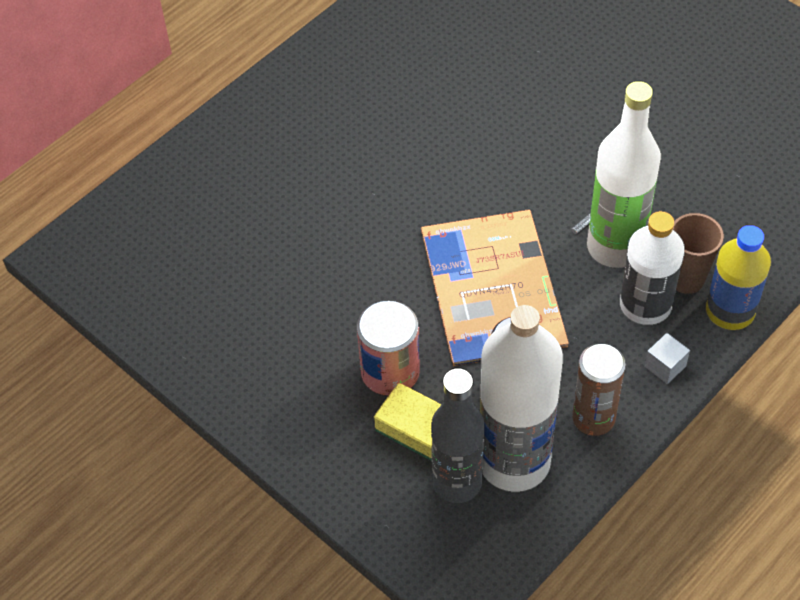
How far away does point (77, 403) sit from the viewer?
2653 millimetres

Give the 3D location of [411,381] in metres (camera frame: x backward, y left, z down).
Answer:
(-1.868, -0.014, 0.101)

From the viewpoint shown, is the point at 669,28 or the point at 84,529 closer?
the point at 669,28

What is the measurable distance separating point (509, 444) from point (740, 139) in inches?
25.78

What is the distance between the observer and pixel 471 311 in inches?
76.24

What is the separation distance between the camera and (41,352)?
106.92 inches

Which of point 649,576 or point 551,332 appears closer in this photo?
point 551,332

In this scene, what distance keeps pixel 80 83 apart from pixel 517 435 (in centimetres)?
158.8

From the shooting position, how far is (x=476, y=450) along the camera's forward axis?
1703 millimetres

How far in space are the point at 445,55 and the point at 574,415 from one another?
0.641 meters

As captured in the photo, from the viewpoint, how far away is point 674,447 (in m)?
2.571

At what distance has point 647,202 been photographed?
188.2 cm

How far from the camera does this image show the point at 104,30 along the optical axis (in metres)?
2.919

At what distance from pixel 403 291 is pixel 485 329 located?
0.125 meters

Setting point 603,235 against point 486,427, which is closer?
point 486,427

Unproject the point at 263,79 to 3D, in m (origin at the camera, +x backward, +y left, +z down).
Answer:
(-2.187, 0.199, -0.321)

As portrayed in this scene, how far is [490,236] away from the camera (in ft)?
6.574

